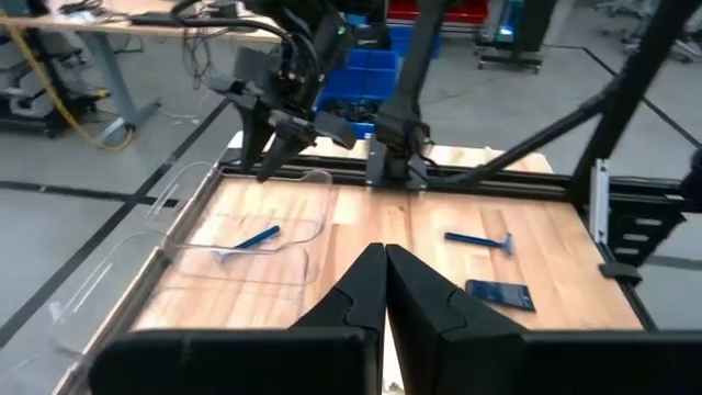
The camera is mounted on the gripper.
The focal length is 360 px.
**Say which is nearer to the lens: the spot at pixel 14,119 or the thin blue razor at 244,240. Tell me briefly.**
The thin blue razor at 244,240, it seems.

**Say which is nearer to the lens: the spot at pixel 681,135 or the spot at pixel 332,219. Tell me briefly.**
The spot at pixel 332,219, it seems.

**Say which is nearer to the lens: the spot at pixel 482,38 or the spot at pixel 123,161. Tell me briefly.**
The spot at pixel 123,161, it seems.

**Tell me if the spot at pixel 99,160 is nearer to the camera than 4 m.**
yes

